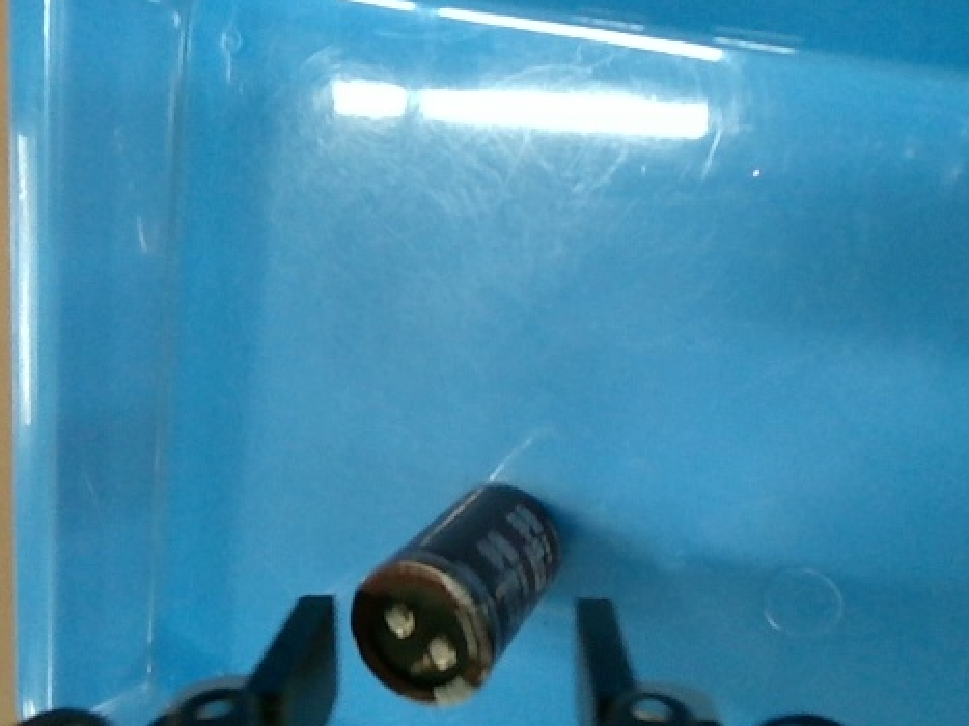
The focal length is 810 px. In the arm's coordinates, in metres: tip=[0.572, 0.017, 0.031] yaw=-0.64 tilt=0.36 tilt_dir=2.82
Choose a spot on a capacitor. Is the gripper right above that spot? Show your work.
Capacitor: pixel (457, 590)
Going straight down, the gripper lands at: (452, 669)
Offset right in the image ≈ 0.006 m
Offset up in the image ≈ 0.025 m
Image right, in the arm's axes = (cos(yaw), sin(yaw)) = (cos(-0.64), sin(-0.64)) = (0.802, -0.597)
Image up, in the arm's axes = (-sin(yaw), cos(yaw)) = (0.597, 0.802)
Move = offset right * image right + offset up * image up = 0.006 * (0.802, -0.597) + 0.025 * (0.597, 0.802) = (0.020, 0.016) m
Target = tip + move = (0.572, 0.017) + (0.020, 0.016) = (0.592, 0.033) m
Distance to move = sqrt(0.020^2 + 0.016^2) = 0.026 m
Lined up (within 0.02 m)? 0.026 >= 0.02, so no
